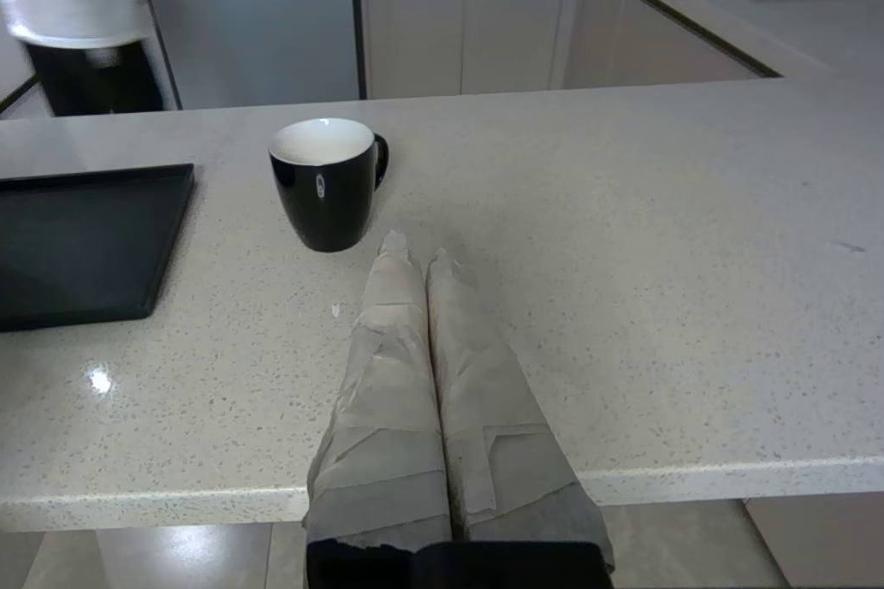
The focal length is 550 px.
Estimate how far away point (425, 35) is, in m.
1.851
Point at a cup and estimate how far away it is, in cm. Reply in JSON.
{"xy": [328, 181], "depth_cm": 44.1}
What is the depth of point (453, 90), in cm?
198.7
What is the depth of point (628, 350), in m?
0.404
